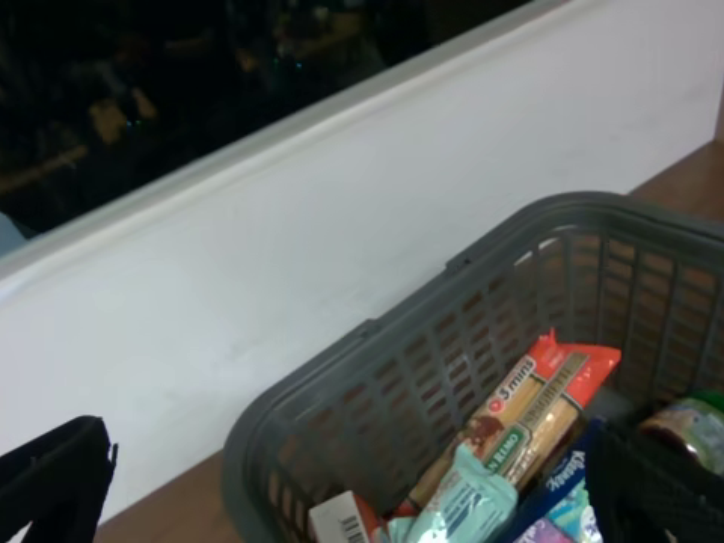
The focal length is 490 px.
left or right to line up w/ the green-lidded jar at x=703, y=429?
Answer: right
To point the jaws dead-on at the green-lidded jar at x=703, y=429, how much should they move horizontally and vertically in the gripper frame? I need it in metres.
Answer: right by 0.302 and down by 0.228
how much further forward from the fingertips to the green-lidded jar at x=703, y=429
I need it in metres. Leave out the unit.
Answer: 0.241
